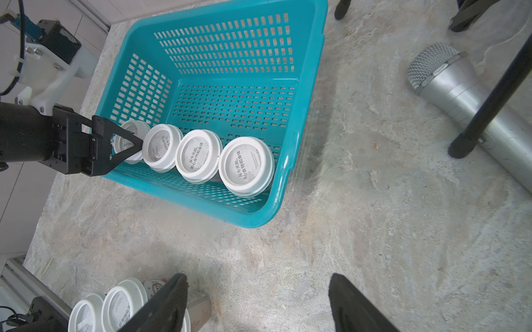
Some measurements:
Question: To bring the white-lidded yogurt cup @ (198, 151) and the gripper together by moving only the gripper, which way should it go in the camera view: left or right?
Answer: left

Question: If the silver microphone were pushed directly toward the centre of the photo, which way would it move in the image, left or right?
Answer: left

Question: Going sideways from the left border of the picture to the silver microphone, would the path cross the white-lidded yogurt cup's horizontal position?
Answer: yes

